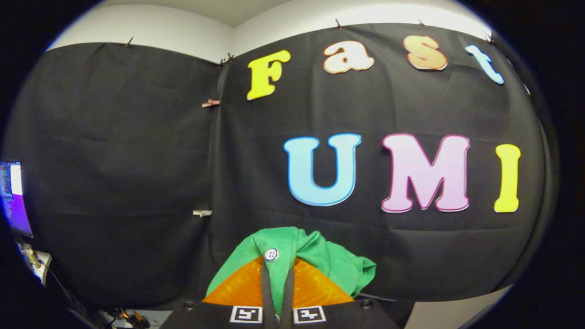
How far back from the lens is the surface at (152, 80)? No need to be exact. ~78cm
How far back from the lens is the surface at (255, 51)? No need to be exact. ~106cm
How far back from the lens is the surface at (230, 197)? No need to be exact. ~98cm
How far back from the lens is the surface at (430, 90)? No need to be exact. ~57cm
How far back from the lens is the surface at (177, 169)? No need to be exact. ~89cm
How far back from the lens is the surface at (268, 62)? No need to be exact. ~98cm
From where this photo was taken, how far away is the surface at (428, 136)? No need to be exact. ~58cm
